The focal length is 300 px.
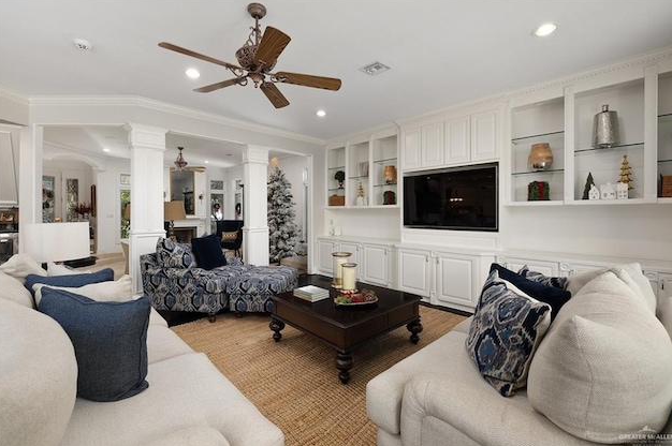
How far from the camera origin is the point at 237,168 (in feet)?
31.0

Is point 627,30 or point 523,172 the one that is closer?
point 627,30

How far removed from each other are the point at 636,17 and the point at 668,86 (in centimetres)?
120

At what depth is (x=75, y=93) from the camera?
3.73 m

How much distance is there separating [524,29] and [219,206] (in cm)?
911

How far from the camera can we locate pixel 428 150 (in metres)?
4.38

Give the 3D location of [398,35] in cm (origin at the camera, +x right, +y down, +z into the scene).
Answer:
(52, -155, 252)

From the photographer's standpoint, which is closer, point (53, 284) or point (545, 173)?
point (53, 284)

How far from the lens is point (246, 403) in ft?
3.93

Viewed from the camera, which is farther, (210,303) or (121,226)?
(121,226)

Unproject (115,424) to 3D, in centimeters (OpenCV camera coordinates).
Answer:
(-74, 68, 102)

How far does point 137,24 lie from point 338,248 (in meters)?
4.11

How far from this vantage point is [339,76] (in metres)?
3.25

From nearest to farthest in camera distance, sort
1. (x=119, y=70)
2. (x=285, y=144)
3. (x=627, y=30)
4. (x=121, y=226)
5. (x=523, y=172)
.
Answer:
(x=627, y=30), (x=119, y=70), (x=523, y=172), (x=285, y=144), (x=121, y=226)

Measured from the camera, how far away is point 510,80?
3.38 metres

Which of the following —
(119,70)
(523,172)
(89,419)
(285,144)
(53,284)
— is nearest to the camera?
(89,419)

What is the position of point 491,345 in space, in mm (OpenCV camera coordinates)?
(709, 562, 1388)

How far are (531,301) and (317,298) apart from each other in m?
1.76

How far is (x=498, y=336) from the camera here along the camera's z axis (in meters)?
1.36

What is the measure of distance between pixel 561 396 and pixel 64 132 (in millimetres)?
7646

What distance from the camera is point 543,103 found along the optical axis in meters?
3.60

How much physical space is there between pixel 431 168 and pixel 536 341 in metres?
3.45

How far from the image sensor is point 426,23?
2355 millimetres
